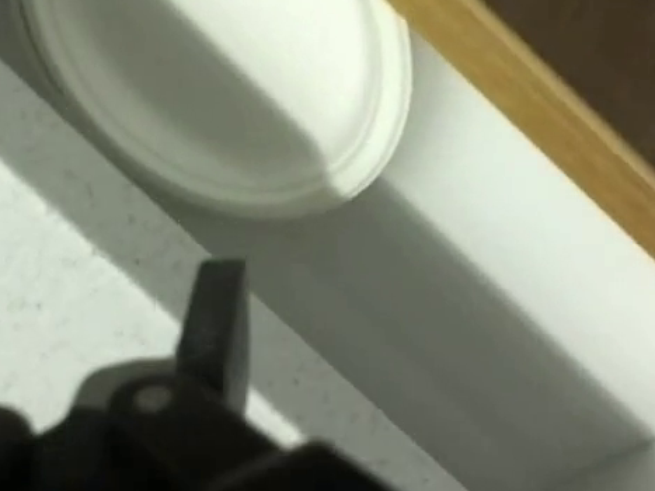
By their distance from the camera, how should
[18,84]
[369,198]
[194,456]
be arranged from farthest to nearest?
[369,198] > [18,84] > [194,456]

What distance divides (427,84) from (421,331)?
0.420ft

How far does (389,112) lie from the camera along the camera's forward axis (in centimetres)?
42.1

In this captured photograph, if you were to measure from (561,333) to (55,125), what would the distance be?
0.24 m

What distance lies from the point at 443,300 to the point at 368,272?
3.7 cm

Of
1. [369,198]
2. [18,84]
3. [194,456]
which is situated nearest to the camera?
[194,456]

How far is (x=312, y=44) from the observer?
41.6 centimetres

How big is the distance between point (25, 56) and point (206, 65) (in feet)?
0.31

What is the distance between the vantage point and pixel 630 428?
0.47 meters

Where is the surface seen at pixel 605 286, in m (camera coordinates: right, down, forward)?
(0.115, 0.017, 0.430)

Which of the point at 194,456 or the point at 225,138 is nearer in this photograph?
the point at 194,456

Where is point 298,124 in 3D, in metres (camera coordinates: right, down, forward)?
(-0.013, -0.053, 0.441)

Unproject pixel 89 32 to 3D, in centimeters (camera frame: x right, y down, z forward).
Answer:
(-10.7, -9.6, 45.6)

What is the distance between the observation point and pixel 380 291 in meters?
0.48

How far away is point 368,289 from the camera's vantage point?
1.574 ft

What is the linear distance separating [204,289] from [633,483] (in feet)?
1.15

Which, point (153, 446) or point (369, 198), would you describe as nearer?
point (153, 446)

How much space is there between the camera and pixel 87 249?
299mm

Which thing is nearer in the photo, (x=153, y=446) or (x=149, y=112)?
(x=153, y=446)

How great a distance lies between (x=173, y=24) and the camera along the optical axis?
0.44 m

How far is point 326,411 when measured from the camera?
32.2cm

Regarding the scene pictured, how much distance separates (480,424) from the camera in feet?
1.64
